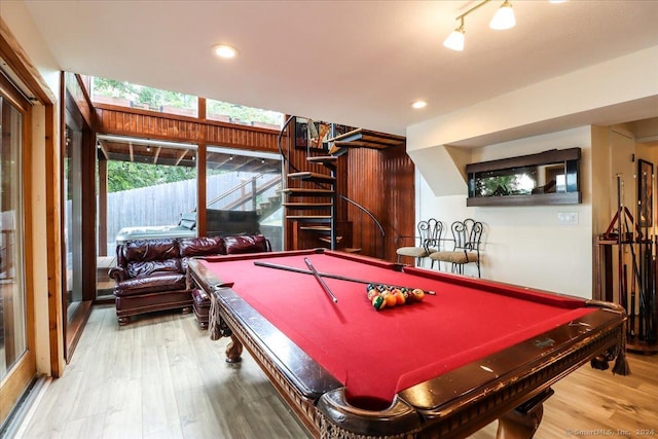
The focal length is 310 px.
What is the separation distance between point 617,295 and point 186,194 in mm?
5912

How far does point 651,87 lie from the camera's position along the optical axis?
88.3 inches

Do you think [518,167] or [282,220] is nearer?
[518,167]

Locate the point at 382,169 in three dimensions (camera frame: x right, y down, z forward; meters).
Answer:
(1.02, -0.95, 5.80)

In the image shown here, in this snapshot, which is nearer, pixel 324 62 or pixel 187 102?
pixel 324 62

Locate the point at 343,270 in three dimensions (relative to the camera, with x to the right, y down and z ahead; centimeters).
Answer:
(12, 42, 248)

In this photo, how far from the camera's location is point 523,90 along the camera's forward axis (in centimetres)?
295

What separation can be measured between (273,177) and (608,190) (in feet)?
16.1

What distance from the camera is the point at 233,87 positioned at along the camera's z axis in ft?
9.52

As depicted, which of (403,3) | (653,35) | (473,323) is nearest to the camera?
(473,323)

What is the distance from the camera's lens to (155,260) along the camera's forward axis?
435cm

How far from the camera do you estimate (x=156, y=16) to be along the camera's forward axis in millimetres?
1845

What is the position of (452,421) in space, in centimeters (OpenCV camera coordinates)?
(30, 49, 74)

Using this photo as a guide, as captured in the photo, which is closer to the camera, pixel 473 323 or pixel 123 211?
pixel 473 323

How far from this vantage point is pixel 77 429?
1827mm

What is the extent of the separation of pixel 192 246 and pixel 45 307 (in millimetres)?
2277

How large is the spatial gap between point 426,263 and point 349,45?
3.72m

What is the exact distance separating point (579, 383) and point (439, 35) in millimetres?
2721

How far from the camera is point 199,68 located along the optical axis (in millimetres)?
2510

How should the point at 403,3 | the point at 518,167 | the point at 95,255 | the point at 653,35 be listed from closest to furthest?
the point at 403,3 < the point at 653,35 < the point at 518,167 < the point at 95,255

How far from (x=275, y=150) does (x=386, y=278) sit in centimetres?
423

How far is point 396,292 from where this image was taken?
5.22 ft

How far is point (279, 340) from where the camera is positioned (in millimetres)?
1062
